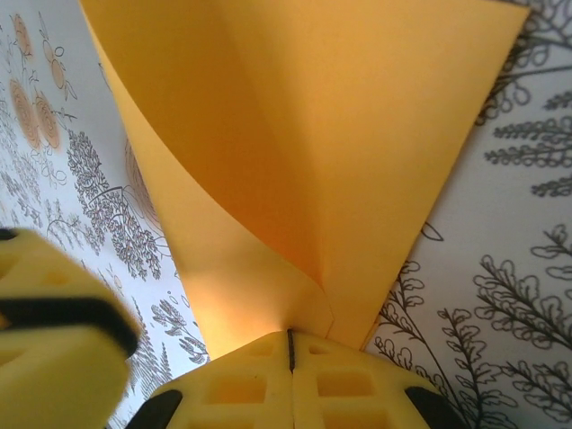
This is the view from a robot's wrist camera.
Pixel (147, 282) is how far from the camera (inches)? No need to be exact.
It's about 6 inches away.
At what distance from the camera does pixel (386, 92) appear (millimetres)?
54 millimetres or so.
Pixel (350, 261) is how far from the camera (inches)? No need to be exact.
Maybe 3 inches.
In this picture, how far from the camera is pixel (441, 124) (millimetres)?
50 millimetres.
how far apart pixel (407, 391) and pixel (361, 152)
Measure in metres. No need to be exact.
They're about 0.04 metres apart.
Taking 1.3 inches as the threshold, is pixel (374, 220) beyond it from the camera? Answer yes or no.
yes
